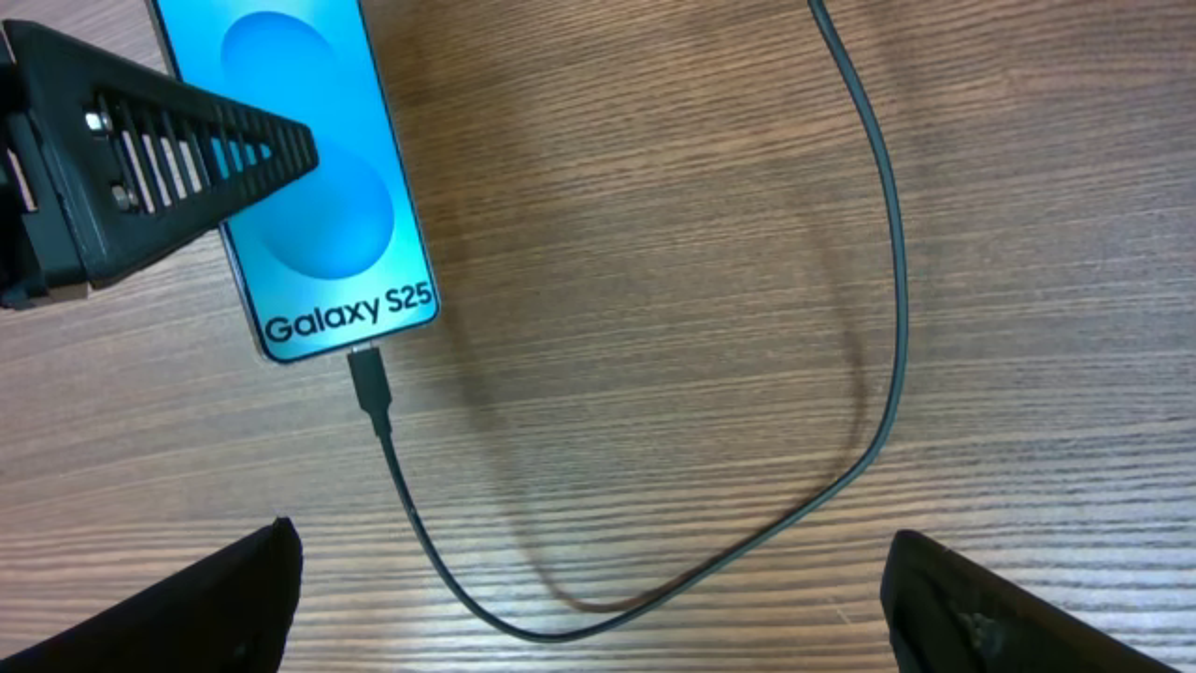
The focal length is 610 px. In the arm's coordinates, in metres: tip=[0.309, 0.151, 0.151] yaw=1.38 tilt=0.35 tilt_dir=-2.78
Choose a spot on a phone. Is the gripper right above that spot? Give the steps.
Phone: pixel (326, 249)
Spot straight below the gripper: (666, 367)
Offset right in the picture: about -0.115 m
Offset up in the picture: about 0.048 m
Picture right, in the arm's axes = (cos(yaw), sin(yaw)) = (cos(1.38), sin(1.38)) = (0.190, 0.982)
Picture up, in the arm's axes = (-sin(yaw), cos(yaw)) = (-0.982, 0.190)
Move = offset right * picture right + offset up * picture up = -0.115 * (0.190, 0.982) + 0.048 * (-0.982, 0.190) = (-0.069, -0.104) m
New position = tip + move = (0.309, 0.151) + (-0.069, -0.104) = (0.240, 0.047) m
Length of the move = sqrt((-0.069)^2 + (-0.104)^2) = 0.125 m
Lined up (within 0.02 m)? 0.125 >= 0.02, so no
